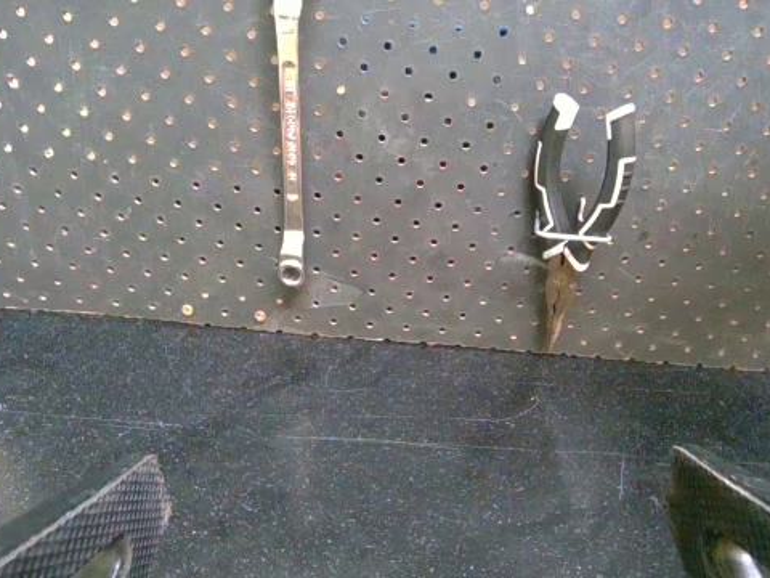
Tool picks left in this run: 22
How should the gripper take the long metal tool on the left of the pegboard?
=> Grip mid-shaft, lift gently off the board.
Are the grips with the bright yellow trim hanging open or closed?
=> The trim on those grips is white, not yellow, and they're hanging partly open.
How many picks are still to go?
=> 22 picks
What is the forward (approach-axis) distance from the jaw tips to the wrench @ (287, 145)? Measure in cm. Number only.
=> 24.2
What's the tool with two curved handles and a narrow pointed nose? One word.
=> Pliers
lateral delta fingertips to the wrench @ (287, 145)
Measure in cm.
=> 8.5 to the left
